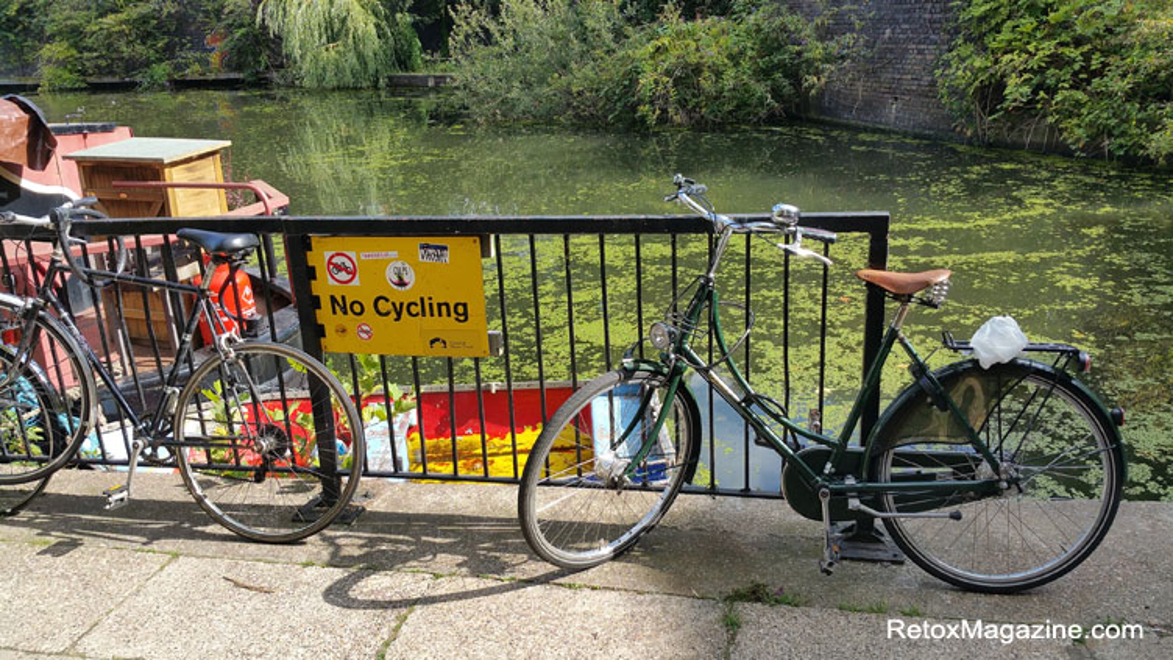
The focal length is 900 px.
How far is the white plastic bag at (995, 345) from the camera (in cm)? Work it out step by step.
Edge pixels: (973, 358), (1020, 326)
Physical size ≈ 14.5 cm
Apparent size = √((1020 - 973)² + (358 - 326)²) = 57 px
Depth = focal length × physical size / apparent size = 900 × 14.5 / 57 = 228.9 cm
